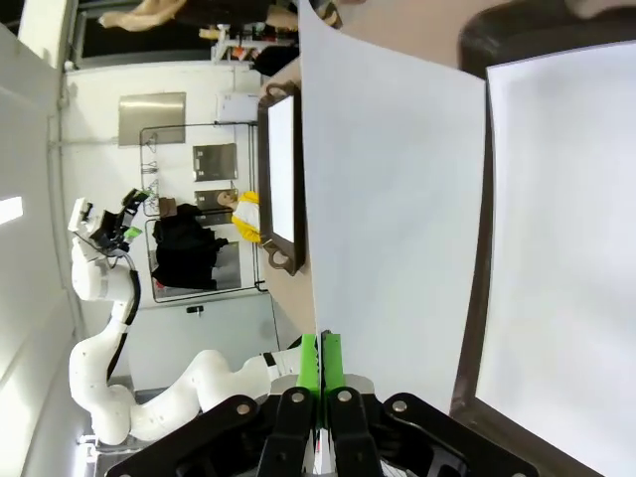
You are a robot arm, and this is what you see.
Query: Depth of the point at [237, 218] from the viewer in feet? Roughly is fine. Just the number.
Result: 14
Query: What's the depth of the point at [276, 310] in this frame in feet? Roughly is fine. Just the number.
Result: 16
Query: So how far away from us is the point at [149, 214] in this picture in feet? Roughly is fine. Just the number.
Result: 14
